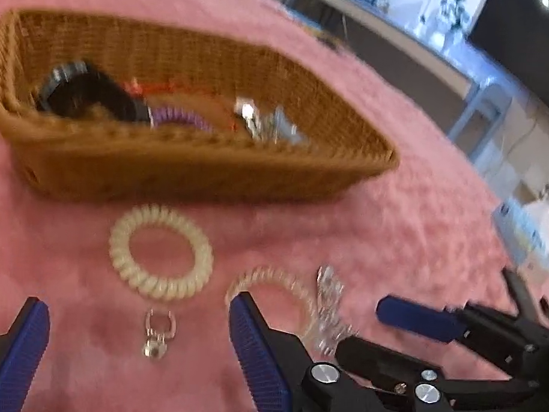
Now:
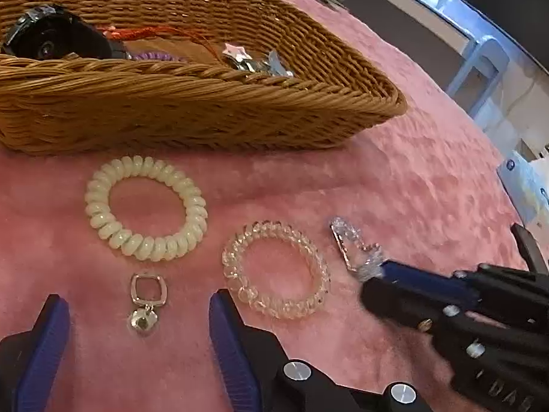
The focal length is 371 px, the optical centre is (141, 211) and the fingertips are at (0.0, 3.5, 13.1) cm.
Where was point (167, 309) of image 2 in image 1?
[176, 341]
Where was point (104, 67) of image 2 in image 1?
[132, 134]
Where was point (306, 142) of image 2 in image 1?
[304, 194]
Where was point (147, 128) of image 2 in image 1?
[164, 181]
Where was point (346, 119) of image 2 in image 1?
[343, 176]
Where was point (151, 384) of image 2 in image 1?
[161, 402]
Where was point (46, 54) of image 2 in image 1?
[76, 108]
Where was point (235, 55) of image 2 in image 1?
[245, 111]
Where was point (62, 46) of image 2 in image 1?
[89, 99]
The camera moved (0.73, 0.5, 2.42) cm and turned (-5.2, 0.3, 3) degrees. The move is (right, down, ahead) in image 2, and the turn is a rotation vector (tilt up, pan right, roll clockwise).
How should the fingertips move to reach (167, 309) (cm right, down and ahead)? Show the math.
In image 1: (176, 341)
Lens distortion: too large to triangulate
Depth by eye ≈ 13.6 cm
Right of the camera = (x - centre x) · depth / focal length = (167 - 141) · 13.6 / 371 = 1.0 cm
Down from the camera = (y - centre y) · depth / focal length = (309 - 211) · 13.6 / 371 = 3.6 cm
Offset = (right, down, depth) - fingertips = (1.0, 3.6, 13.6) - (0.0, 3.5, 13.1) = (1.0, 0.1, 0.5) cm
Between the fingers? yes
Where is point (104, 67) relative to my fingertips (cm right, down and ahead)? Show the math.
In image 1: (132, 134)
Lens distortion: too large to triangulate
Depth by eye ≈ 12.4 cm
Right of the camera ≈ -1.3 cm
Down from the camera ≈ -5.1 cm
Offset = (right, down, depth) - fingertips = (-1.3, -5.1, 12.4) - (0.0, 3.5, 13.1) = (-1.3, -8.6, -0.7) cm
Between the fingers? no
